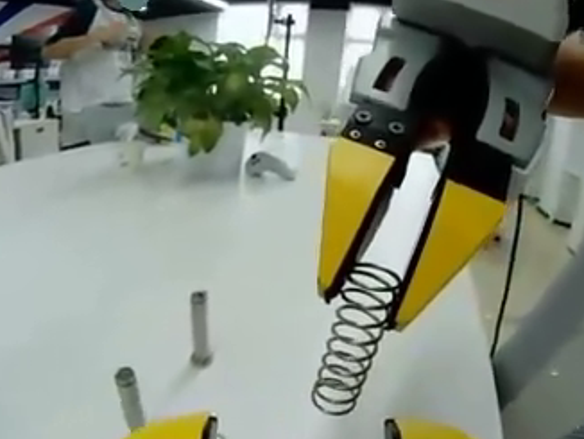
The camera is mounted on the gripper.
Depth ordering question: point x=15, y=140 in front of point x=325, y=411 relative to the camera? Format: JSON
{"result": false}

Looking at this photo, what's the depth of point x=11, y=174? I need it in m. No need to be exact. Format: JSON
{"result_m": 0.78}

Distance of point x=11, y=174 relative to point x=325, y=411? I need it in m. No need to be exact. Format: JSON
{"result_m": 0.97}

What's the range from the camera to point x=180, y=128? I need it in m. No need to be exact. Format: JSON
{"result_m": 0.75}

How far is it from point x=180, y=128 over to point x=15, y=140? I need it in m. No need to be exact. Format: JSON
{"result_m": 2.42}

Determine the distance from point x=412, y=146 to point x=45, y=95. I need it in m. No need to be exact. Format: JSON
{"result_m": 4.28}

Give the depth of point x=412, y=146 relative to the camera. I need it in m. No need to be exact. Format: JSON
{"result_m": 0.12}

the depth at point x=8, y=384? I need it in m. No need to be exact. Format: JSON
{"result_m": 0.20}

